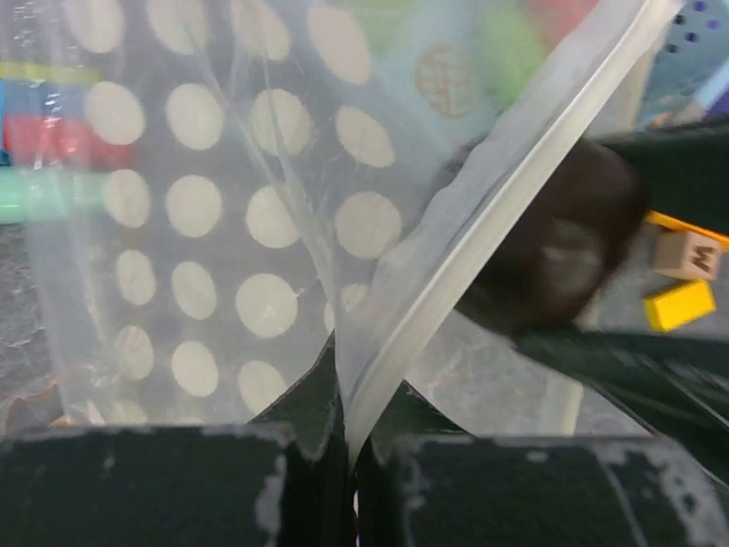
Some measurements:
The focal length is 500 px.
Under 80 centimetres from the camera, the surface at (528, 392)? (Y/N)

Y.

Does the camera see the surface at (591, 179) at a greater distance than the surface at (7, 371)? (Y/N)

N.

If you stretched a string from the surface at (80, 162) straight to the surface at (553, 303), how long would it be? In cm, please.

27.1 centimetres.

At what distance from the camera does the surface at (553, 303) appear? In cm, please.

13.1 centimetres.

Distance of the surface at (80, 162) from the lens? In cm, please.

28.3 centimetres.

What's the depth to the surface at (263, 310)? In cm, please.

29.6 centimetres.

